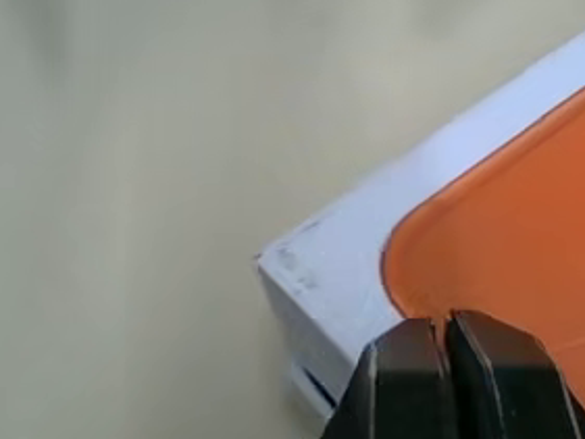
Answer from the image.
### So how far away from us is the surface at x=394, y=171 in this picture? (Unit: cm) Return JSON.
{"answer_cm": 12.4}

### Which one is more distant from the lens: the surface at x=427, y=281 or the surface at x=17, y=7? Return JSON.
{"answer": "surface at x=17, y=7"}

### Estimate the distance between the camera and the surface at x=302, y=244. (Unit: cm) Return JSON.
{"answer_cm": 11.8}

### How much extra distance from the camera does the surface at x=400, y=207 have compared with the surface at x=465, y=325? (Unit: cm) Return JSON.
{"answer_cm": 3.6}

